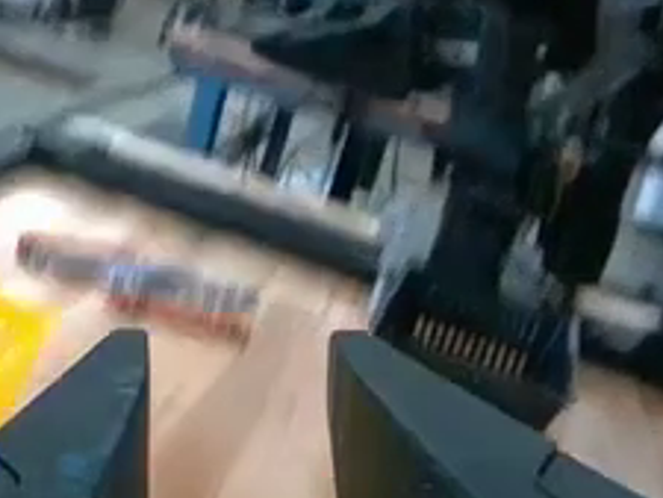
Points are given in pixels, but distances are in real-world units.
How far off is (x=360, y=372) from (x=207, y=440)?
1.305 feet

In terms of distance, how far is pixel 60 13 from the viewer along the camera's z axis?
17.460 feet

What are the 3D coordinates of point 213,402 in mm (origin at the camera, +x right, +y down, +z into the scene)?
(-65, 83, 517)

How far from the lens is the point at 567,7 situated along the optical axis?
643 mm

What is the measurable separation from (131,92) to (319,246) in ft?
13.646

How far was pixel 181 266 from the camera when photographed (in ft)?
2.215

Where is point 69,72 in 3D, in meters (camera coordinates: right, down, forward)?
(-1.381, -0.930, 4.842)

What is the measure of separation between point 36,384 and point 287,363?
0.555 feet

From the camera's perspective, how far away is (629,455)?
62.4 centimetres

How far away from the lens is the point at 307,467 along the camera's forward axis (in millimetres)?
488

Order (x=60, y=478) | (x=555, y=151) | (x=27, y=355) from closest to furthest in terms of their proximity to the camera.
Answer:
(x=60, y=478), (x=27, y=355), (x=555, y=151)

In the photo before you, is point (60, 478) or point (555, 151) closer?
point (60, 478)

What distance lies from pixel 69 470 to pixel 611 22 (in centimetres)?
67.7

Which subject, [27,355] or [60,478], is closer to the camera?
[60,478]

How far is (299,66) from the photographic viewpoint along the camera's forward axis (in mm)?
560

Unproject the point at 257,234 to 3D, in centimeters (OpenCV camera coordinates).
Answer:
(-6.3, -1.2, 77.8)

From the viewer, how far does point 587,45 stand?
0.661 m

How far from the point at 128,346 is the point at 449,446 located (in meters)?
0.036

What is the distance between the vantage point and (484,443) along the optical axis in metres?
0.079

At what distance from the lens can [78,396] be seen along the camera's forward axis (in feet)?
0.271

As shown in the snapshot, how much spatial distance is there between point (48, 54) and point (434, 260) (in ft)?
15.364

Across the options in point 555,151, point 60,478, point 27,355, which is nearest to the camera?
point 60,478
